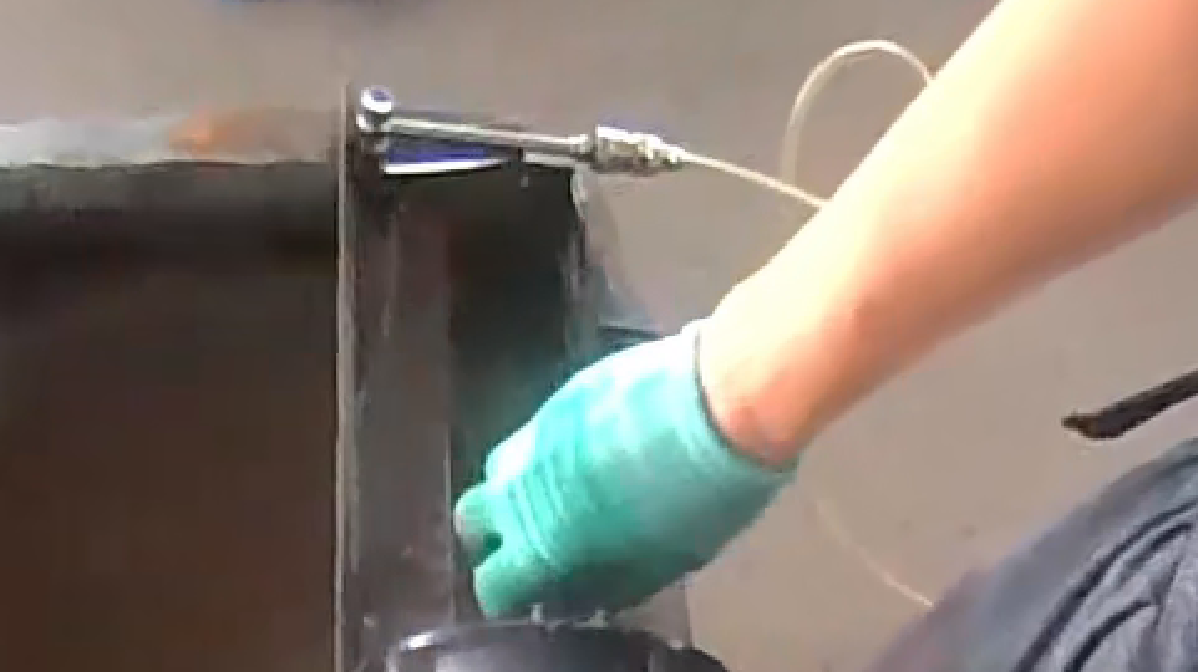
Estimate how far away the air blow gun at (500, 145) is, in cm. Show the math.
Opposite edges: (351, 112), (687, 166)
Real size: about 18.2 cm
Size in the image = sqrt((687 - 351)^2 + (166 - 112)^2) = 340 px
Focal length: about 1390 px
Depth = focal length * real size / size in the image = 1390 * 18.2 / 340 = 74.4 cm
